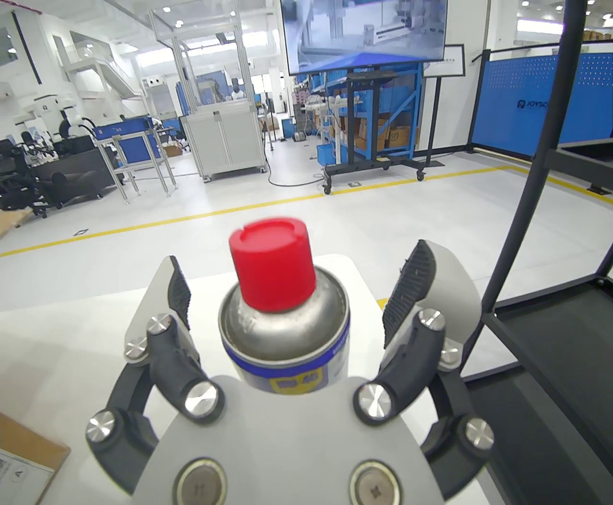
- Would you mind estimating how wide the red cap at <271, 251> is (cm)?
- 3.0 centimeters
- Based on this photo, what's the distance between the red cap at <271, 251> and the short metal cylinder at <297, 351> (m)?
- 0.043 meters
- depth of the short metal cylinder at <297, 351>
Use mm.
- 92 millimeters
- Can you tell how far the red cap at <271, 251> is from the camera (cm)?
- 8.2 centimeters
